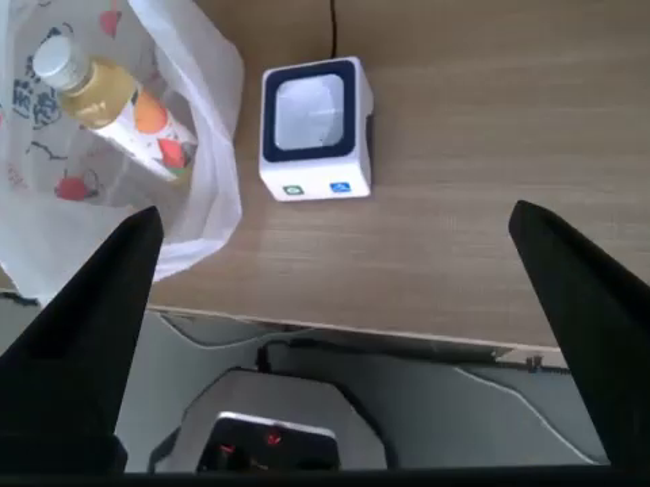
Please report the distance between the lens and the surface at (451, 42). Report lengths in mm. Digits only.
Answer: 442
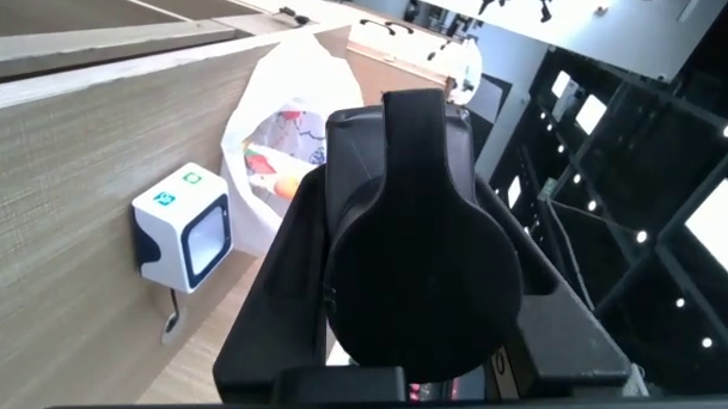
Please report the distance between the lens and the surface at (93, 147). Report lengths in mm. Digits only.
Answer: 304
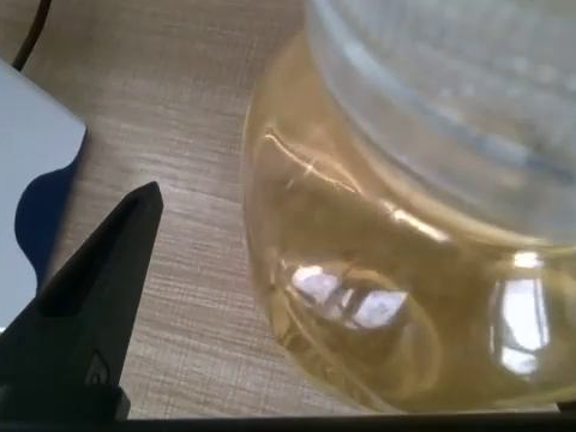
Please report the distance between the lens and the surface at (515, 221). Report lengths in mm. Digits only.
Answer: 179
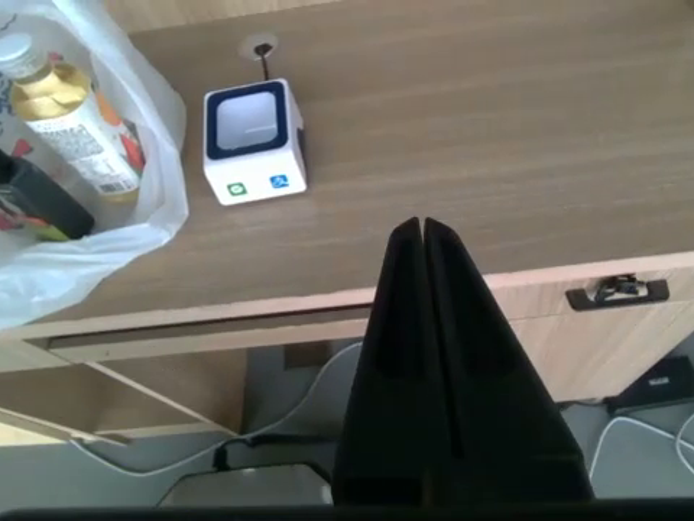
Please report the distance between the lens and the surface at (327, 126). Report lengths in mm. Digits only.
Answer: 558
